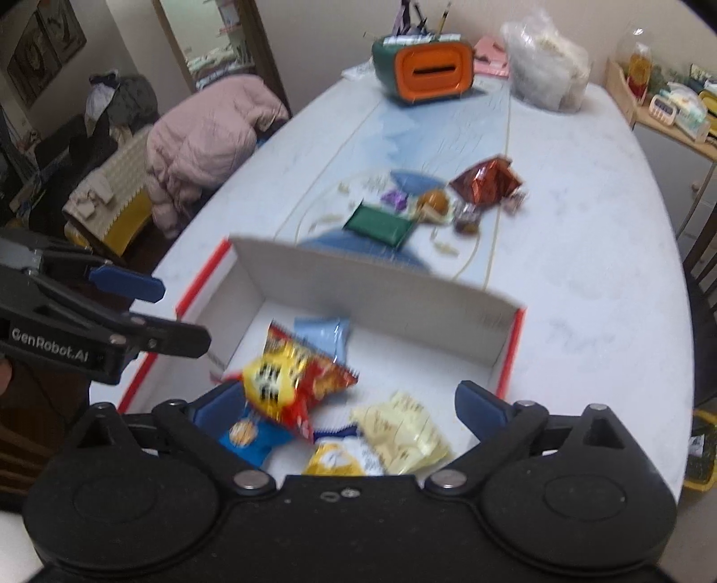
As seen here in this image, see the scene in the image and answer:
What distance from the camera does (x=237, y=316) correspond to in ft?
1.18

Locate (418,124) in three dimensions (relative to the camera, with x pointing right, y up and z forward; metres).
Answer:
(0.130, 0.355, 0.577)

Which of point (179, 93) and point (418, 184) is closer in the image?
point (418, 184)

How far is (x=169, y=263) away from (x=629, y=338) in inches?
25.97

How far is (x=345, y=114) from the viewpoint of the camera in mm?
649

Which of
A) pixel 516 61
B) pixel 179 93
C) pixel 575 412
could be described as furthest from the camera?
pixel 179 93

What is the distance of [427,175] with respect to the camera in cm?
48.3

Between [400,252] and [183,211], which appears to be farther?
[183,211]

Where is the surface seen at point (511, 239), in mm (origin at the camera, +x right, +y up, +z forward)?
(204, 85, 388)

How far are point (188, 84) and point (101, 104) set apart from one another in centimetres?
63.6

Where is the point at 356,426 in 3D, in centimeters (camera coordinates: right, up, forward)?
(0.3, -10.9, 28.8)

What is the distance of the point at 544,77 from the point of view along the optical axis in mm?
501

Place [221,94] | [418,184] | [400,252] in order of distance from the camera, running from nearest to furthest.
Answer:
[400,252] < [418,184] < [221,94]

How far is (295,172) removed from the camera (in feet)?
1.80

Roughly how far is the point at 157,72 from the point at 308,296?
2.16m

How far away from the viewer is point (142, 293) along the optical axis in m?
0.21

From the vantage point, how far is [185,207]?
3.696 feet

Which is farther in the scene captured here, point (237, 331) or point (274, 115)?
point (274, 115)

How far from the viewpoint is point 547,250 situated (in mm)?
368

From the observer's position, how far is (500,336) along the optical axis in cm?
26.1

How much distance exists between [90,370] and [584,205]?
56.7cm

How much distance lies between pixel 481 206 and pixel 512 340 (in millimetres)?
280

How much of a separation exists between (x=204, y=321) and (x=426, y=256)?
26.4 cm
